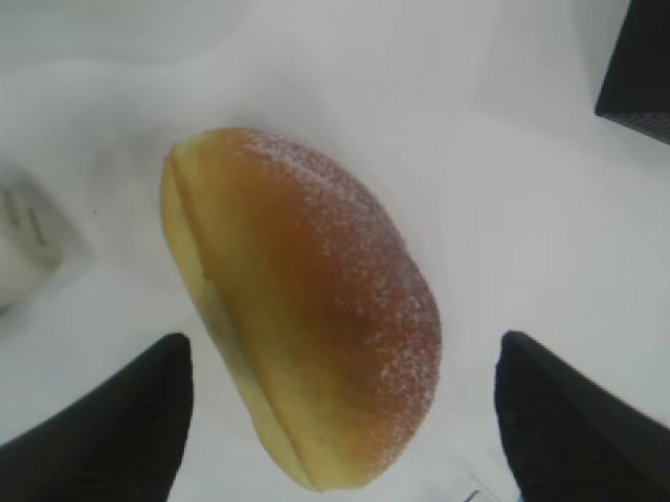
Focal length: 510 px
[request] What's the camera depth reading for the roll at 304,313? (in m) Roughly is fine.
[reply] 0.12 m or so.
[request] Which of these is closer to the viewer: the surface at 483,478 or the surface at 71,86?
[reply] Looks like the surface at 71,86.
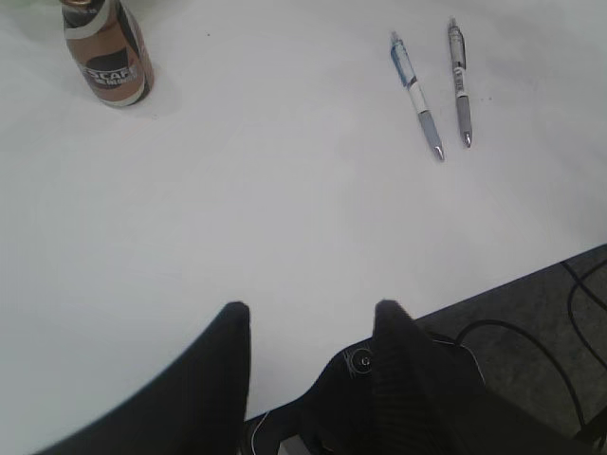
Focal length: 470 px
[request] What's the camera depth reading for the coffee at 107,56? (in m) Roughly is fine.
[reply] 0.36 m or so.
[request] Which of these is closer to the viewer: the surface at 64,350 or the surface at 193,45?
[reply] Looks like the surface at 64,350.
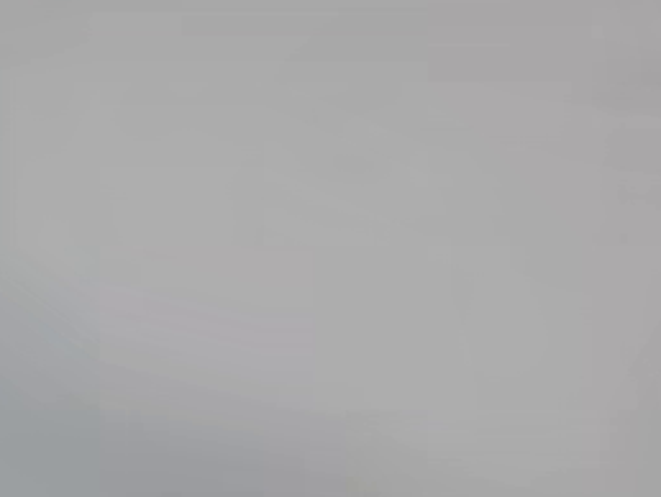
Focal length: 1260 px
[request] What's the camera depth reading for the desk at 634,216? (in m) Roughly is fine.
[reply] 0.38 m or so.
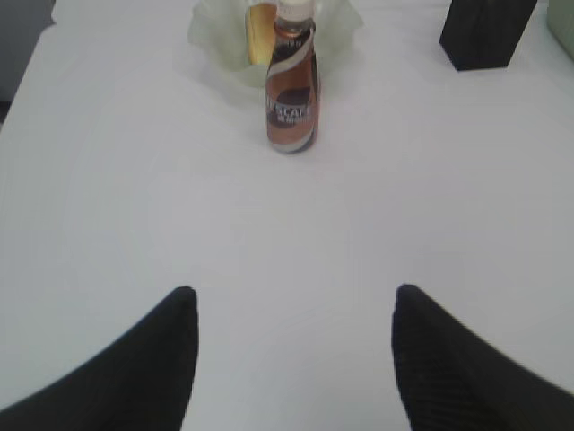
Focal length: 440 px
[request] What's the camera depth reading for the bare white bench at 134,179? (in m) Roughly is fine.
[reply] 0.46 m or so.
